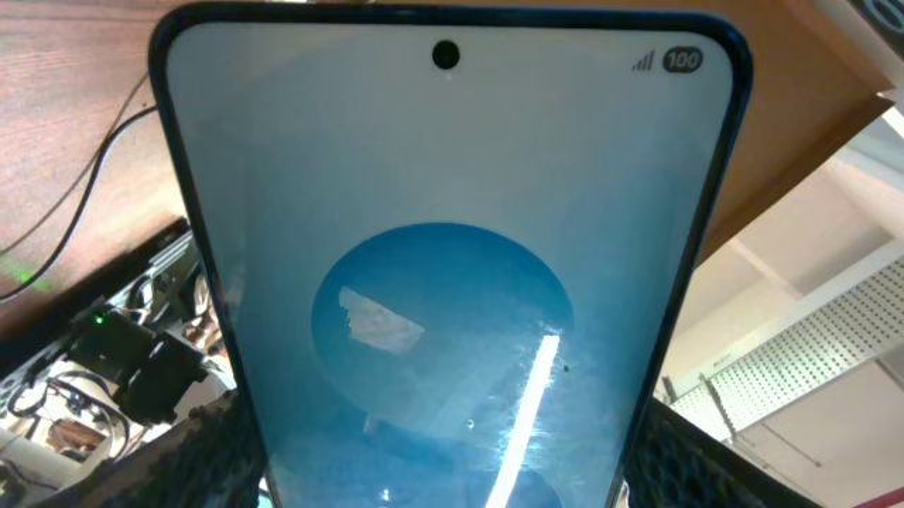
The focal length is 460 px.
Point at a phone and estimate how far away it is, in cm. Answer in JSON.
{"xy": [449, 161], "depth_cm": 6.8}
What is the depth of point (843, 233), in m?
2.17
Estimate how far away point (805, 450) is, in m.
2.17
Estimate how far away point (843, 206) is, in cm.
211.0
